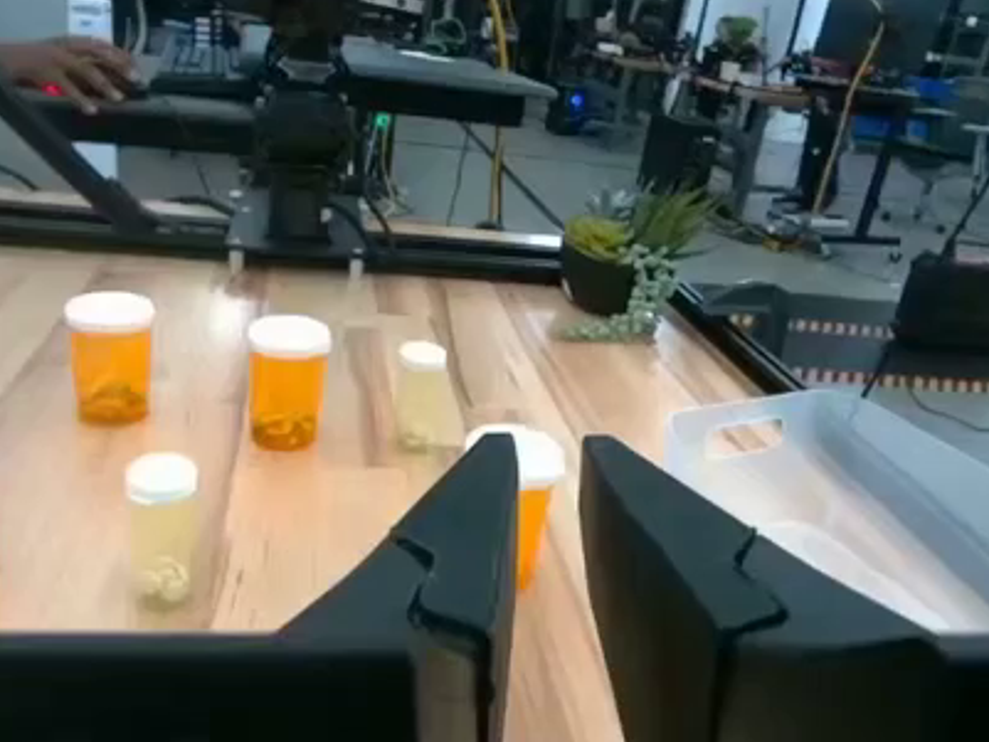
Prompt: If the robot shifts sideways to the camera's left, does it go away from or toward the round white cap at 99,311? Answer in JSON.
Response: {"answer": "toward"}

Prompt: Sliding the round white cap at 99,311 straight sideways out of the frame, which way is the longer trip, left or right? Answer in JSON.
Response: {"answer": "right"}

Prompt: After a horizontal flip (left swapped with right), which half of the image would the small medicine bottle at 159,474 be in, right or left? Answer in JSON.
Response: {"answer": "right"}

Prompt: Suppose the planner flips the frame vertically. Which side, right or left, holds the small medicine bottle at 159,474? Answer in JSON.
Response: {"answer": "left"}

